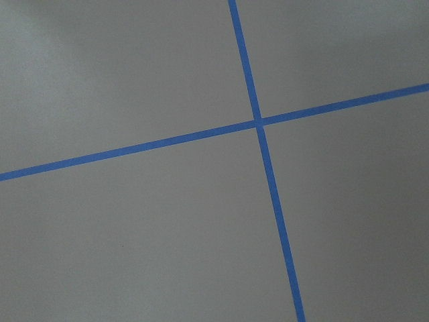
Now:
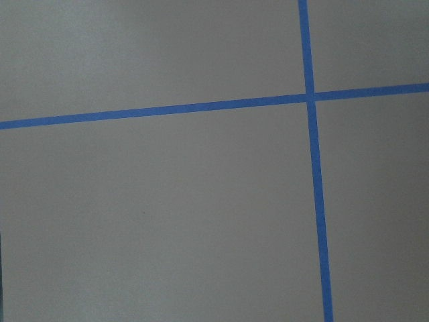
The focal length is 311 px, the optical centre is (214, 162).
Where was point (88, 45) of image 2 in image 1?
[51, 98]
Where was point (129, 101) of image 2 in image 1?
[96, 145]
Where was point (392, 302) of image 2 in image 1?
[353, 293]
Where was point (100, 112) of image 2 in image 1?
[70, 158]
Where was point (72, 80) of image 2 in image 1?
[40, 132]
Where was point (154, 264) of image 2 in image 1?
[138, 293]
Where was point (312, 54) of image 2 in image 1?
[254, 85]
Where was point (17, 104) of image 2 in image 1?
out of view
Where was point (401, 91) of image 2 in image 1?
[334, 108]
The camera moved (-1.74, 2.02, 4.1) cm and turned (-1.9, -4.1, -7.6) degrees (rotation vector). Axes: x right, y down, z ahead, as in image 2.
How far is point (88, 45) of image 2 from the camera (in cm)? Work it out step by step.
Match in image 1: (51, 98)
Lens distortion: small
Corrected for the turn = (51, 98) rotated by (1.9, 4.1, 7.6) degrees = (87, 70)
Parallax in y = 70 - 45 = 25 px
Pixels from centre = 70 - 162 = -92 px
Depth = (focal length * move down - pixels from centre * move ahead) / parallax = (311 * 2.02 - (-92) * 4.1) / 25 = (628.22 - (-377.2)) / 25 = 1005.42 / 25 = 40.2 cm
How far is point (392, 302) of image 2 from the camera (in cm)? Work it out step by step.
Match in image 1: (353, 293)
Lens distortion: small
Corrected for the turn = (353, 293) rotated by (1.9, 4.1, 7.6) degrees = (360, 304)
Parallax in x = 360 - 392 = -32 px
Pixels from centre = 360 - 214 = 146 px
Depth = (focal length * move right - pixels from centre * move ahead) / parallax = (311 * (-1.74) - 146 * 4.1) / (-32) = (-541.14 - 598.6) / (-32) = -1139.74 / (-32) = 35.6 cm
